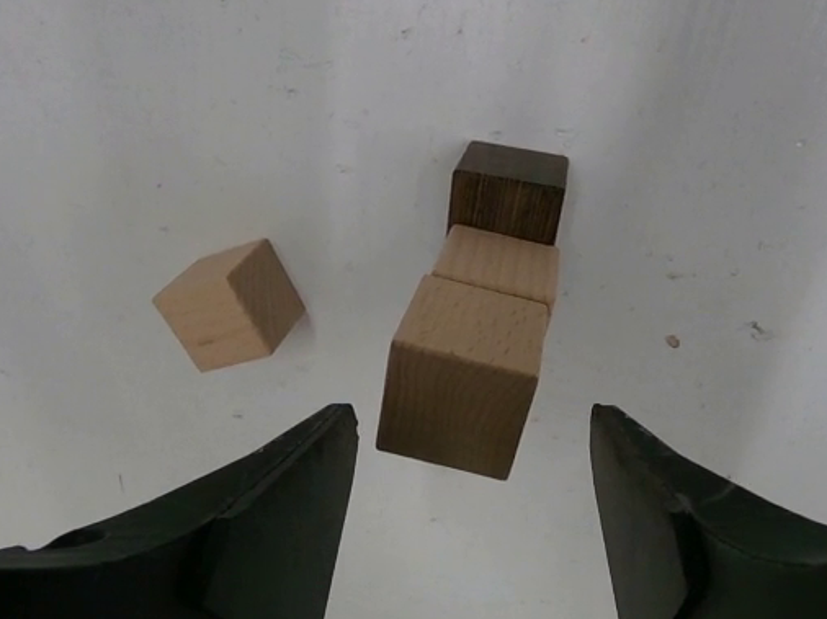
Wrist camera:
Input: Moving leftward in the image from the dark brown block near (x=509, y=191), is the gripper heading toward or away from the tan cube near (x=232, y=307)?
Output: toward
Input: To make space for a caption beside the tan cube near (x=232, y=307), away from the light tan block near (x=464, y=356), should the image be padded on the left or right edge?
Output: left
